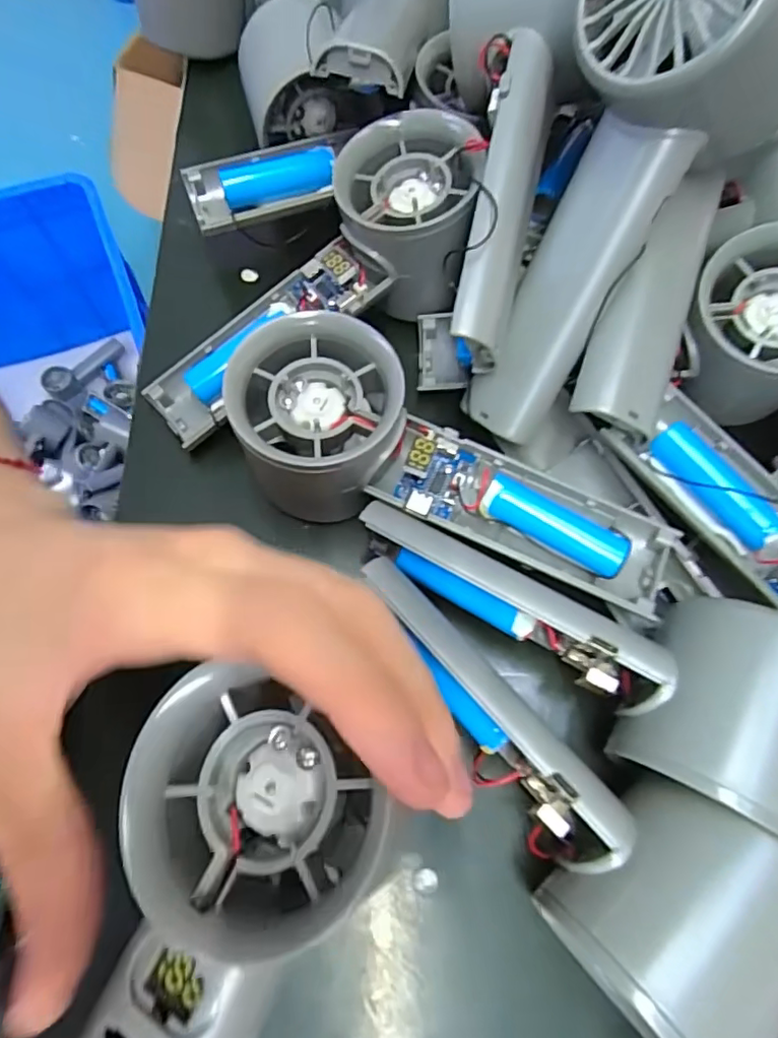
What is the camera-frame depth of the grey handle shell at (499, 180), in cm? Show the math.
Edges: (535, 31), (473, 371)
Physical span parallel to the image plane ~ 11.9 cm
Span in the image = sqrt((535 - 473)**2 + (371 - 31)**2) = 346 px
Focal length ~ 570 px
Depth = focal length * physical span / span in the image = 570 * 11.9 / 346 = 19.6 cm
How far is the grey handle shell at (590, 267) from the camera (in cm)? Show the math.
Edges: (655, 128), (482, 425)
Physical span parallel to the image plane ~ 11.9 cm
Span in the image = sqrt((655 - 482)**2 + (425 - 128)**2) = 344 px
Depth = focal length * physical span / span in the image = 570 * 11.9 / 344 = 19.7 cm
